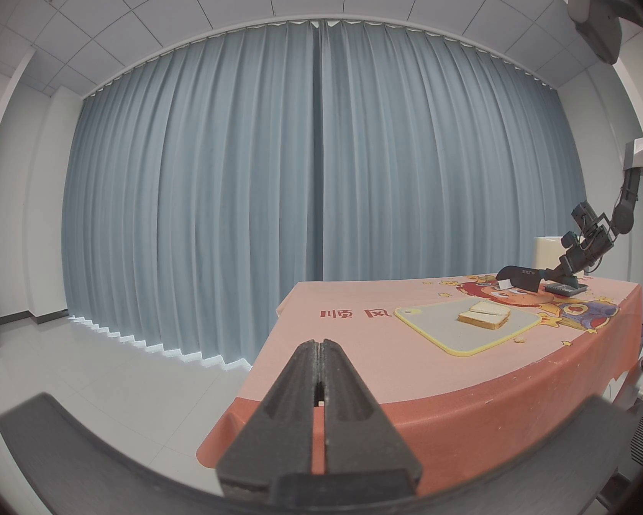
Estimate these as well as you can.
distance from camera to the spot at (342,99)? Tell me briefly.

The depth is 1013 mm.

At what distance from the camera does the spot at (168,121) appear? Tell me briefly.

Somewhere near 979 mm.

Where along the depth axis is the spot at (230,345), counting from the camera? Tell me briefly.

Close to 1139 mm.

Looking at this photo, what's the depth of the spot at (224,122)? Tell me briefly.

Estimated at 981 mm.

Estimate, in the real 3D scene, the distance from the spot at (261,138) to the spot at (400,169). Tell me briefly.

I'd say 825 mm.

